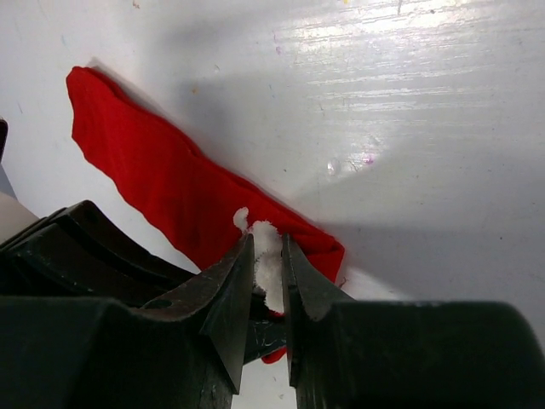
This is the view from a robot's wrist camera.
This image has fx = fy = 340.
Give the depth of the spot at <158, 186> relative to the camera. It's about 20.1 cm away.
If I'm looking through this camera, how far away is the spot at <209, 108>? Approximately 16.5 cm.
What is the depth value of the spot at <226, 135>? 16.4 cm, roughly.
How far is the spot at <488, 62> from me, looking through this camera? That's 8.8 cm.
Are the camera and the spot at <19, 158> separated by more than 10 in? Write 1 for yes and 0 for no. 1
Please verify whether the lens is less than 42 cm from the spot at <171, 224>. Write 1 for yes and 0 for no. 1
